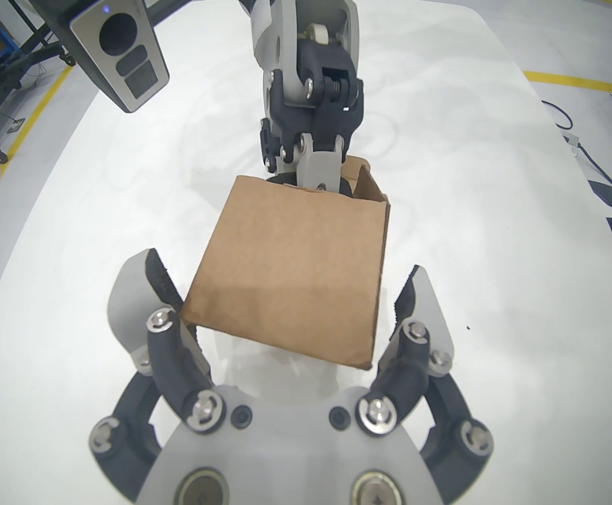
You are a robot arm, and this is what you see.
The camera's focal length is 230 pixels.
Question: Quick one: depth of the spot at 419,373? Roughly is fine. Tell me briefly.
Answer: The distance from the camera to the spot at 419,373 is 0.07 m.

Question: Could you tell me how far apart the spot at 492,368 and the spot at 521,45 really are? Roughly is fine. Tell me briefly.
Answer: Measured in 3D, the distance from the spot at 492,368 to the spot at 521,45 is 2.26 m.

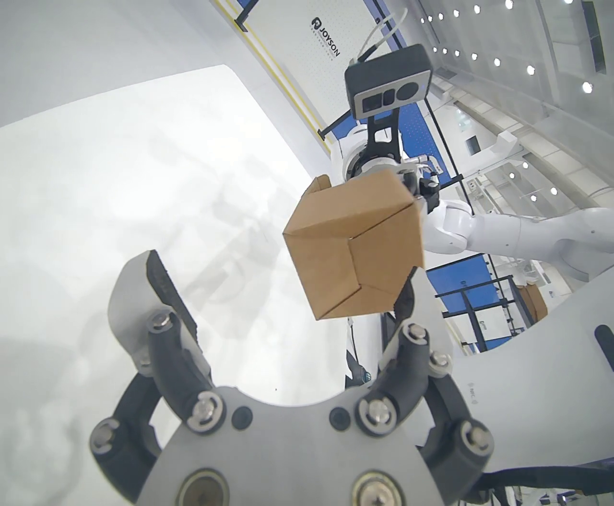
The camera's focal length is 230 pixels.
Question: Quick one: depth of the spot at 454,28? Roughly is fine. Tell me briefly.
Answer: The distance from the camera to the spot at 454,28 is 4.47 m.

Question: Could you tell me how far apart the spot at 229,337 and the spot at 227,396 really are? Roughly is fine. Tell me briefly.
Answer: Measured in 3D, the distance from the spot at 229,337 to the spot at 227,396 is 0.24 m.

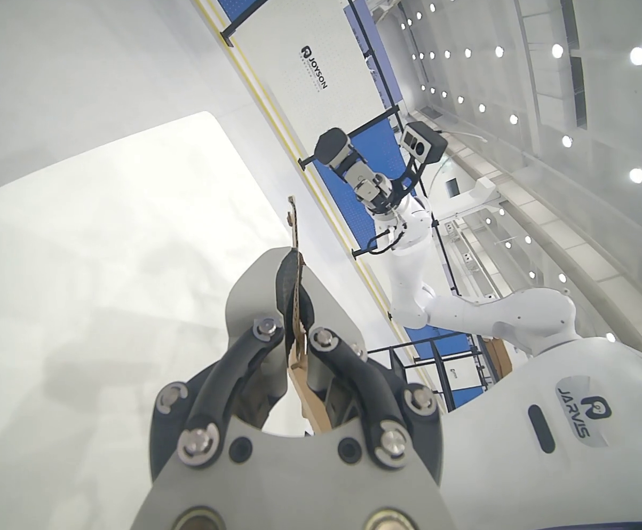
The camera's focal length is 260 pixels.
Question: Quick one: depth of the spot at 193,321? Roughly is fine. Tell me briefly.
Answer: The distance from the camera to the spot at 193,321 is 0.35 m.

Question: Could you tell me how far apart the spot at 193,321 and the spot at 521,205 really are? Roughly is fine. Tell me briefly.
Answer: Measured in 3D, the distance from the spot at 193,321 to the spot at 521,205 is 6.13 m.

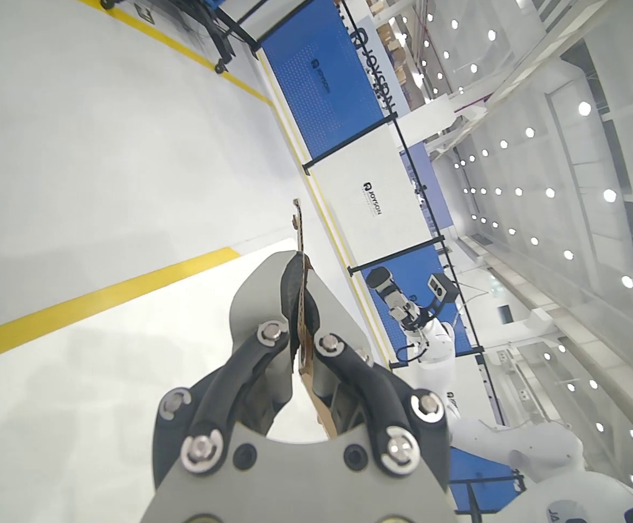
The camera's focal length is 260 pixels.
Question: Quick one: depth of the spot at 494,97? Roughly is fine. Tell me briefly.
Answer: The distance from the camera to the spot at 494,97 is 4.64 m.

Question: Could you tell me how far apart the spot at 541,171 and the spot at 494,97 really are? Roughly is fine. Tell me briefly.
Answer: Measured in 3D, the distance from the spot at 541,171 to the spot at 494,97 is 1.56 m.

